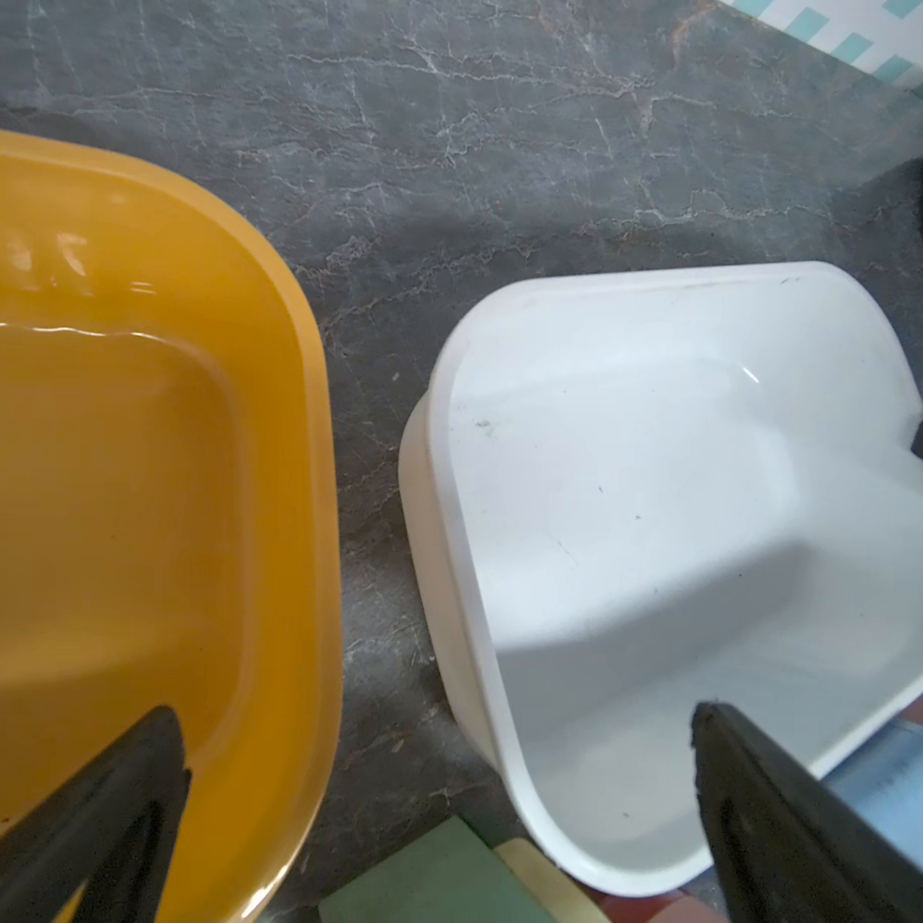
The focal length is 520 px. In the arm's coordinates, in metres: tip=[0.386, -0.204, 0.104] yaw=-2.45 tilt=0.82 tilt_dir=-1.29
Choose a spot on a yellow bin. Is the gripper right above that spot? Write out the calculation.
Yellow bin: pixel (12, 533)
Where the gripper would land: (330, 677)
Gap right in the picture ~ -0.093 m
Gap up in the picture ~ 0.040 m
Picture right, in the arm's axes = (cos(yaw), sin(yaw)) = (cos(-2.45), sin(-2.45)) = (-0.770, -0.638)
Picture up, in the arm's axes = (-sin(yaw), cos(yaw)) = (0.638, -0.770)
Move = gap right * picture right + gap up * picture up = -0.093 * (-0.770, -0.638) + 0.040 * (0.638, -0.770) = (0.097, 0.029) m
New position = tip + move = (0.386, -0.204) + (0.097, 0.029) = (0.483, -0.175) m
Distance to move = sqrt(0.097**2 + 0.029**2) = 0.101 m
Lined up (within 0.02 m)? 0.101 >= 0.02, so no
